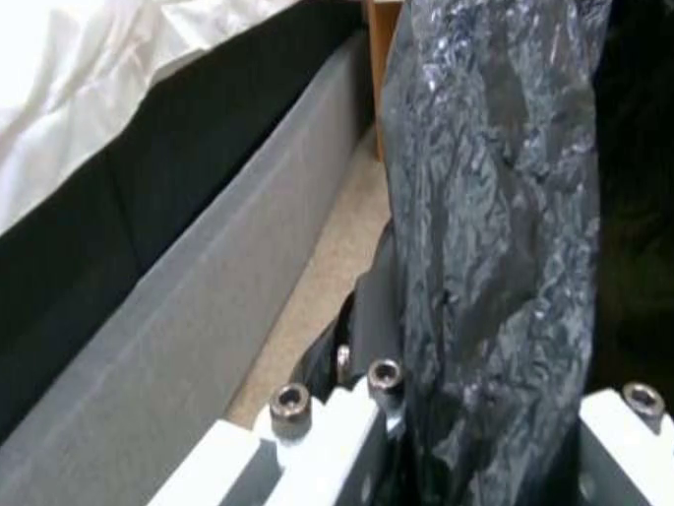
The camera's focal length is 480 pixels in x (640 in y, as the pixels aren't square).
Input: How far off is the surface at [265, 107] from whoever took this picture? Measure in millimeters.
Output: ~803 mm.
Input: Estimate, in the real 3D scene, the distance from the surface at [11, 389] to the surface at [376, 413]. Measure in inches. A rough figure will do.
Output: ~17 in.
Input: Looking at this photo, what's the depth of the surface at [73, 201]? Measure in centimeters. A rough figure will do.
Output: ~46 cm.
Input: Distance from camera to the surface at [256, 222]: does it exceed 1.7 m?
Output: No.
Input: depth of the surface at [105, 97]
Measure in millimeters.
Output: ~408 mm.
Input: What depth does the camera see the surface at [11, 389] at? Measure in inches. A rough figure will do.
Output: ~16 in.
